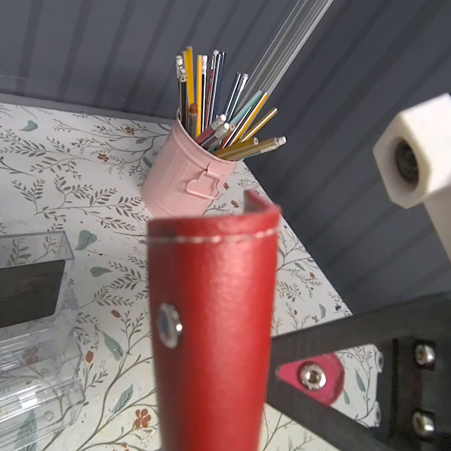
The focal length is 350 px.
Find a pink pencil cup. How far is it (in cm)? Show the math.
Pixel: (190, 181)
Edge pixels: (154, 162), (217, 198)
Span in pixels = sqrt((217 - 154)^2 + (198 - 162)^2) = 73 px
Actual span: about 8.8 cm
Distance = focal length * actual span / span in pixels = 350 * 8.8 / 73 = 42.2 cm
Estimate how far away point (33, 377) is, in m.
0.277
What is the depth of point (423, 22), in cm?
50.5
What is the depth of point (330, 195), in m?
0.639
